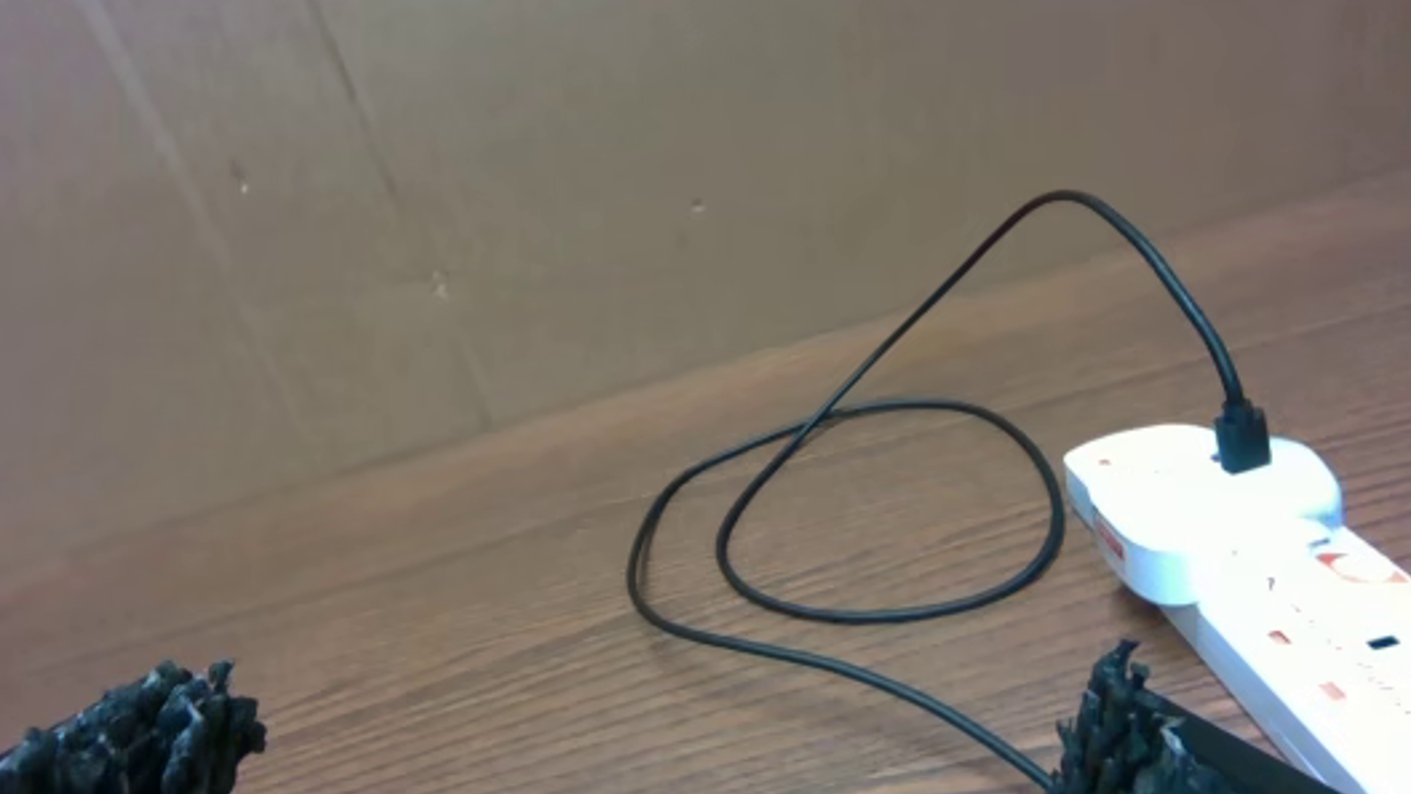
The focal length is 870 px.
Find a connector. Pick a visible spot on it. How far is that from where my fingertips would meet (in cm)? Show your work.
Where the fingertips would meet: pixel (653, 716), depth ≈ 9.5 cm
Connector: pixel (1241, 426), depth ≈ 27.4 cm
Forward = object depth - fingertip depth = 27.4 - 9.5 = 17.9 cm
Right of the fingertips ≈ 18.7 cm
Down from the fingertips ≈ -2.6 cm
Straight-line distance = √(forward² + right² + down²) = √(17.9² + 18.7² + (-2.6)²) = 26.0 cm
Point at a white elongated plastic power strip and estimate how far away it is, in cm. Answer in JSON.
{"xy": [1372, 680], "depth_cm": 24.0}
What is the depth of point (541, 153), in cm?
57.3
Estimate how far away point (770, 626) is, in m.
0.370
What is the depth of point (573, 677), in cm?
38.2
